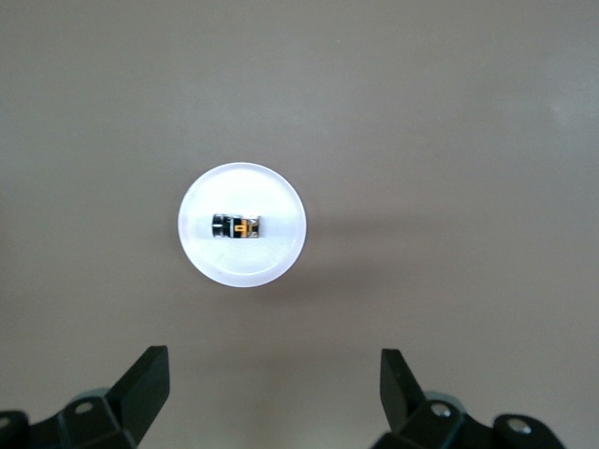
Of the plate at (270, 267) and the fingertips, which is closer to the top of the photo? The plate at (270, 267)
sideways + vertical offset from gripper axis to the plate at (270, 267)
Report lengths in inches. Left 1.3in / down 1.9in
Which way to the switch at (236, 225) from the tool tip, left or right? Left
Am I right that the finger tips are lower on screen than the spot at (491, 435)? No
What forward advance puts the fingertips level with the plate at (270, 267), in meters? Around 0.384m
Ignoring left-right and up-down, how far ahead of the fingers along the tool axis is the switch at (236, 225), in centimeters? Around 35.0cm
